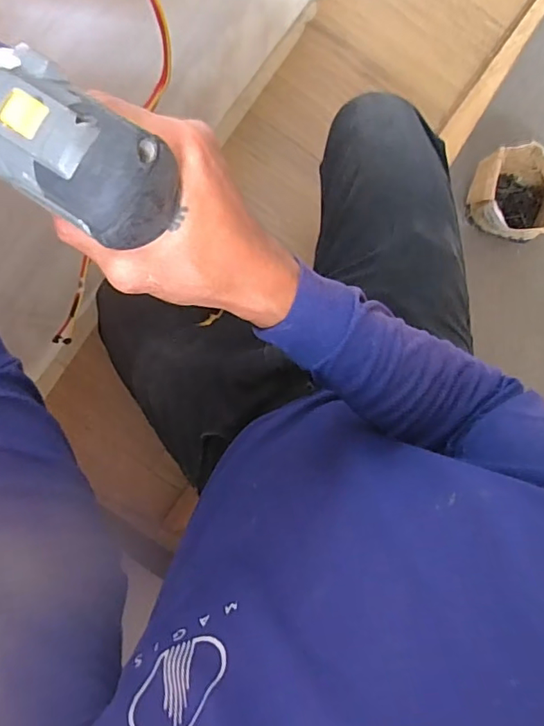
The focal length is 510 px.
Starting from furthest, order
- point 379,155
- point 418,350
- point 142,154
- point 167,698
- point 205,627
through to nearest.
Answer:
point 379,155 > point 418,350 > point 205,627 > point 167,698 > point 142,154

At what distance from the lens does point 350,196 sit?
24.08 inches

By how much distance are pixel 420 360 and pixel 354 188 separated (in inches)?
13.30

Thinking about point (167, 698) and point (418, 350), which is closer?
point (167, 698)

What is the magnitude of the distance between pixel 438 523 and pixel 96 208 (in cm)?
21.3

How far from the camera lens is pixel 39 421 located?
1.144 ft

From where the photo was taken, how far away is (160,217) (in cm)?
23.1

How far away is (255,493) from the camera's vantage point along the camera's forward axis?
0.389 m

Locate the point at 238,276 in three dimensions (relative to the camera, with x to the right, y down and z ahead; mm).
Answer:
(-18, -47, 279)

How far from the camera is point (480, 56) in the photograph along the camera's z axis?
89.5cm

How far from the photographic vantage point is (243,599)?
0.287 meters

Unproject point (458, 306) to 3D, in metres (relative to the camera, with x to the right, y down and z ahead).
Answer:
(0.205, -0.062, 0.552)

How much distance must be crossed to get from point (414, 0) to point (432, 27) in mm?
61

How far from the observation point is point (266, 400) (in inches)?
22.02

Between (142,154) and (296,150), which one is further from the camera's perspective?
(296,150)

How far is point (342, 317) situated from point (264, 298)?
0.050 m

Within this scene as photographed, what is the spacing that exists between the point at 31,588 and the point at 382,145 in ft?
1.792

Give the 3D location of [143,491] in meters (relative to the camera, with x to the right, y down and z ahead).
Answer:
(-0.218, 0.220, 0.876)

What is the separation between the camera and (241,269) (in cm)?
27.9

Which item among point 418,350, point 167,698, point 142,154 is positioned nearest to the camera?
point 142,154

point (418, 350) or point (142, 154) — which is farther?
point (418, 350)

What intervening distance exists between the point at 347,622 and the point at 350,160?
0.531 m

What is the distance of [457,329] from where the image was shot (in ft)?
1.782
